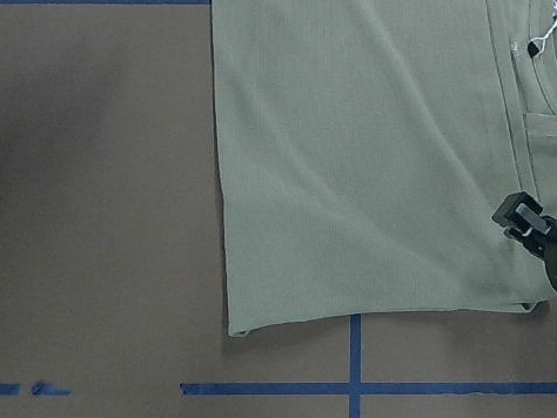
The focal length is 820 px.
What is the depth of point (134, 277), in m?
0.79
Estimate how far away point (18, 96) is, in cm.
85.7
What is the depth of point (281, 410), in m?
0.75
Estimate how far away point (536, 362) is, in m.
0.77
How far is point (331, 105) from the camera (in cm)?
84.5
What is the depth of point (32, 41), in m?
0.88
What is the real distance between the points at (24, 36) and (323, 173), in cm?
36.0
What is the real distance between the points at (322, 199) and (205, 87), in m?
0.18
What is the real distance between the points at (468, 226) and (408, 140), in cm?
10.6
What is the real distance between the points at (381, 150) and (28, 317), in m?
0.37
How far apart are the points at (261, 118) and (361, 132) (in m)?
0.10
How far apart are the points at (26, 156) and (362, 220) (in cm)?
34.6
